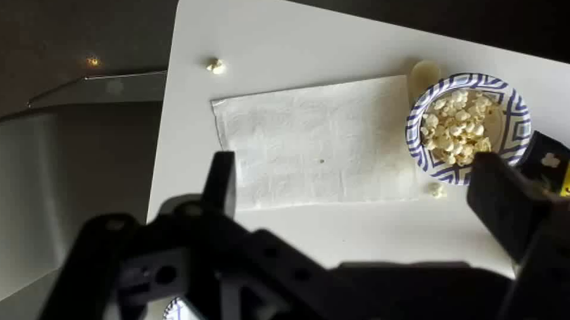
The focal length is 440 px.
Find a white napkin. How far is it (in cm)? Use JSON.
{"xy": [315, 136], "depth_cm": 62.8}
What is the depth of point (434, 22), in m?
1.294
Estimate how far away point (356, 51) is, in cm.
58.4
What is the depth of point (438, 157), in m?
0.586
